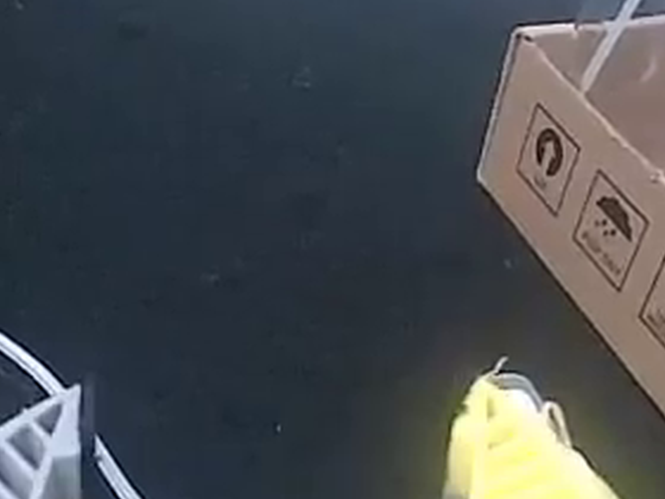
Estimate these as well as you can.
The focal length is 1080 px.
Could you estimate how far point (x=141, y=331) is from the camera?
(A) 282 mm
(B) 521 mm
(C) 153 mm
A
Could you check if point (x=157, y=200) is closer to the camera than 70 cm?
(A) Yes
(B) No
A
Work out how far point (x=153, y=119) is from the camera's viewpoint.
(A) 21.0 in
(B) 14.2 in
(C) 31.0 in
B
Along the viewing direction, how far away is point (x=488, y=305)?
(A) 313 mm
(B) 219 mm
A
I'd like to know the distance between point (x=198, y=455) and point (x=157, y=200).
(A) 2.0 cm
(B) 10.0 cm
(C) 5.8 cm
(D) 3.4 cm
B
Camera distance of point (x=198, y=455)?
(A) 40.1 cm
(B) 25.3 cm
B
